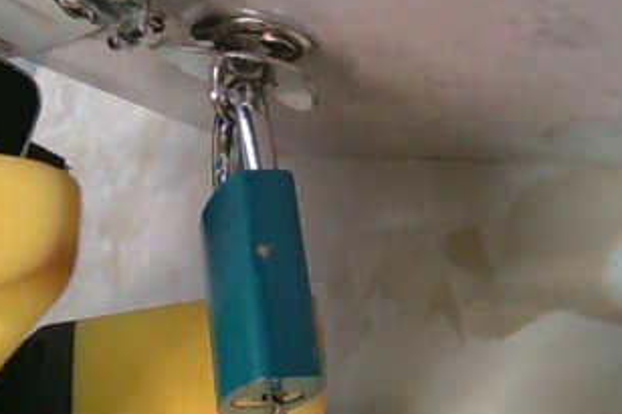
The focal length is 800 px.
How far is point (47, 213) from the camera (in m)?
0.081
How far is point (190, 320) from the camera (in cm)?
12.6
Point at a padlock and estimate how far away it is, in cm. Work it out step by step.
Pixel: (253, 249)
Edges: (242, 75), (272, 411)
Apparent size = √((272 - 242)² + (411 - 75)²) = 337 px
Physical size ≈ 4.0 cm
Depth = focal length × physical size / apparent size = 800 × 4.0 / 337 = 9.5 cm
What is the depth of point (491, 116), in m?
0.108
